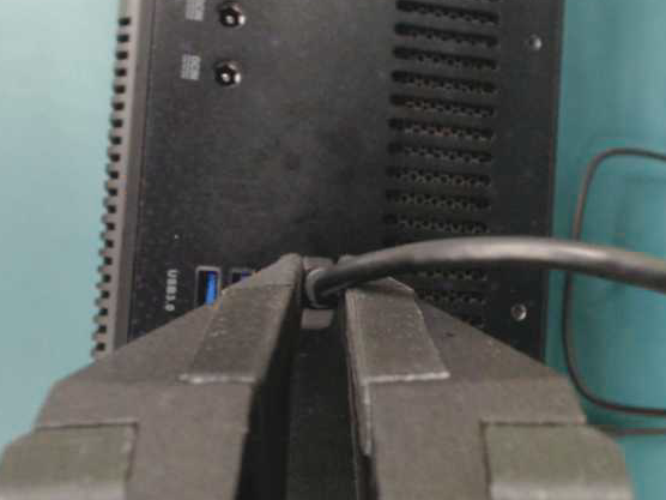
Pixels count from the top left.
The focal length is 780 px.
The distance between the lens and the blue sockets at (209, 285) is 0.185 metres.
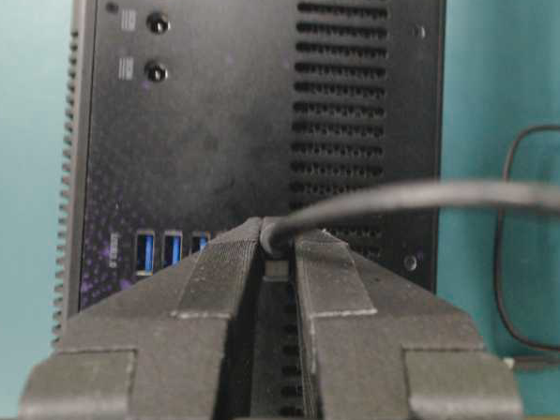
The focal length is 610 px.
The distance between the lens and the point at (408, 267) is 0.182 metres.
